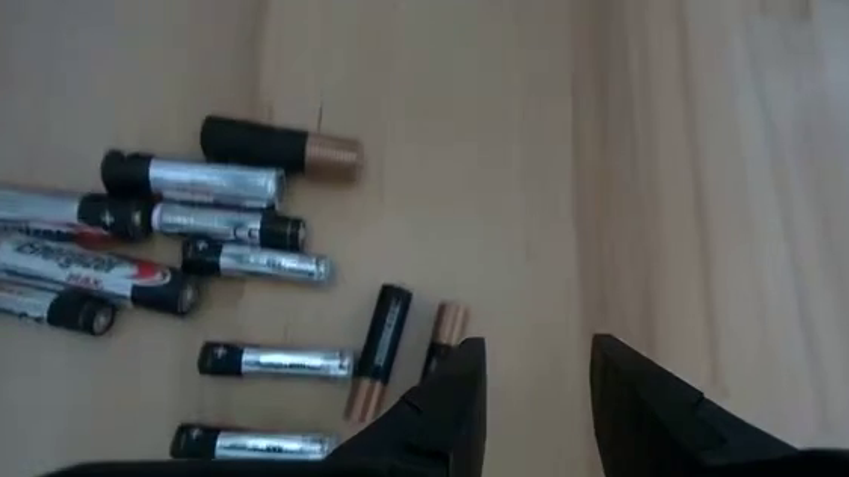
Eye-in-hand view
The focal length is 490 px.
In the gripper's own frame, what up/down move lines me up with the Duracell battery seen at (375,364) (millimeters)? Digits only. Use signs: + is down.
21
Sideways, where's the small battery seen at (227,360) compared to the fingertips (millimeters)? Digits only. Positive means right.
-83
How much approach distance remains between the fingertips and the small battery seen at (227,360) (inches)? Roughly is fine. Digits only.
1
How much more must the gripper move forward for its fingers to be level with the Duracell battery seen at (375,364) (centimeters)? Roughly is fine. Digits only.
3
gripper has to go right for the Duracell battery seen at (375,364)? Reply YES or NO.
NO.
